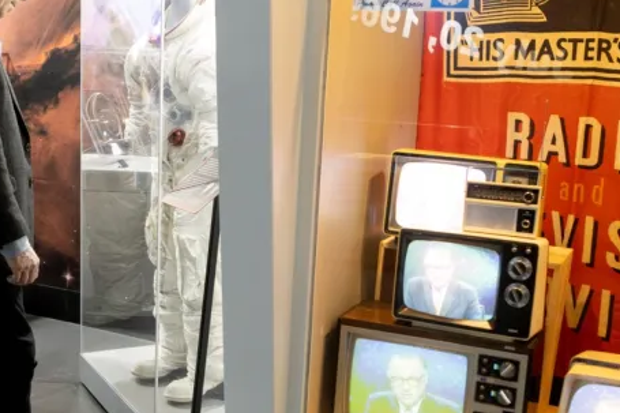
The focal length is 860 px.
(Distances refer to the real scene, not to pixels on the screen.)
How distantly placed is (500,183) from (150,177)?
1.59m

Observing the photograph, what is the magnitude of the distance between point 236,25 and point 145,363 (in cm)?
170

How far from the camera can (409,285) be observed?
95.6 inches

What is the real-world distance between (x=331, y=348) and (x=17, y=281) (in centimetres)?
94

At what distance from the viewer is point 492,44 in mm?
2603

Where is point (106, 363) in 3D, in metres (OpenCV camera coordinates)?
(-0.89, 0.69, 3.73)

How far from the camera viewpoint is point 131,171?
363cm

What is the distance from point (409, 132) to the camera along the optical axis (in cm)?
283

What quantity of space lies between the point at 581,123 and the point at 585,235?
34 cm

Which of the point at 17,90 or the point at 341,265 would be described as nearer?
the point at 341,265

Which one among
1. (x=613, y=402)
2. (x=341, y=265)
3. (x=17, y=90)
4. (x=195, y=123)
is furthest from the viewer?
(x=17, y=90)

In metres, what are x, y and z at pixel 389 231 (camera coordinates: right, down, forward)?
(0.24, 0.08, 2.63)

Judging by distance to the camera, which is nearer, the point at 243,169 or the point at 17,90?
the point at 243,169

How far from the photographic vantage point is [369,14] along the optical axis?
8.03 feet

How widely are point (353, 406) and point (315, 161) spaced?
74cm

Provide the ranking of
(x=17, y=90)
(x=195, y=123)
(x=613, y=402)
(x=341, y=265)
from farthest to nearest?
(x=17, y=90) → (x=195, y=123) → (x=341, y=265) → (x=613, y=402)

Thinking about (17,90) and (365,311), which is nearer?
(365,311)

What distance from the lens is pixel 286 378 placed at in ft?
8.03

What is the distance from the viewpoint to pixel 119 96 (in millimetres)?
3601

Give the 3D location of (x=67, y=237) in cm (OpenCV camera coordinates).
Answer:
(-137, 18, 483)

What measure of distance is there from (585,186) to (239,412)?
1.23 metres

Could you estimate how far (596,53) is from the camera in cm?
253

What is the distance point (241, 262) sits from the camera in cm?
233
